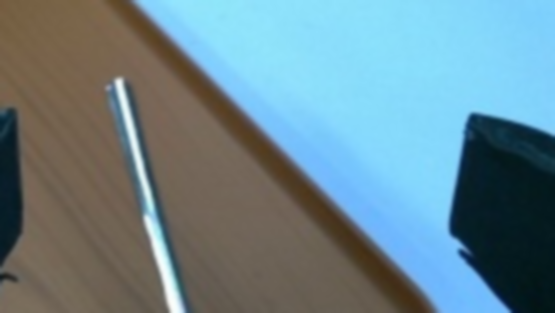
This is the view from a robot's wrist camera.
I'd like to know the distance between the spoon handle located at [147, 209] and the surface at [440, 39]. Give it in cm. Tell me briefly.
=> Around 17.3 centimeters.
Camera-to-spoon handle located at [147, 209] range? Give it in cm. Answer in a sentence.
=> It's 21.8 centimeters away.
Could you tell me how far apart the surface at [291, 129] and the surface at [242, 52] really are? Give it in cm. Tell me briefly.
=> Roughly 4.9 centimeters in a straight line.
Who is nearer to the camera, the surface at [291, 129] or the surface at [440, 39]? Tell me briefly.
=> The surface at [291, 129], it seems.
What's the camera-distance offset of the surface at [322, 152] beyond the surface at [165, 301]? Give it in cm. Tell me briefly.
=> 4.7 centimeters farther.
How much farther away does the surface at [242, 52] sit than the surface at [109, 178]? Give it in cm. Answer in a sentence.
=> The surface at [242, 52] is farther by 4.9 centimeters.
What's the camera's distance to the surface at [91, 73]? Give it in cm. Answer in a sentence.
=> It's about 24.9 centimeters away.
